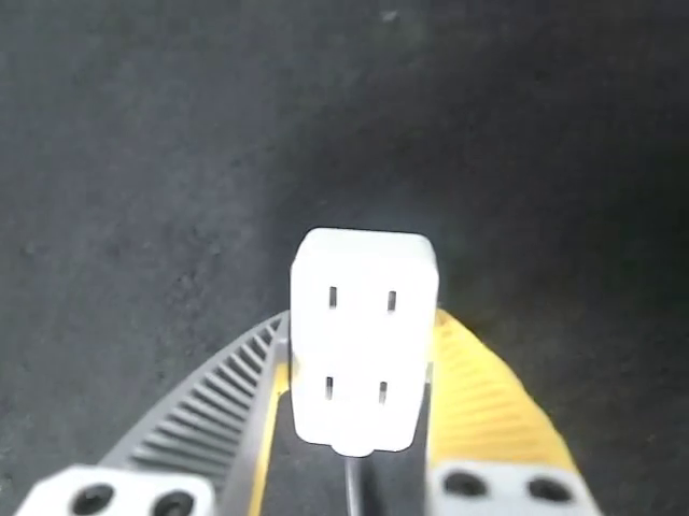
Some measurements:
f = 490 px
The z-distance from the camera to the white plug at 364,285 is 0.10 m.
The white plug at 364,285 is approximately 0.03 m in width.
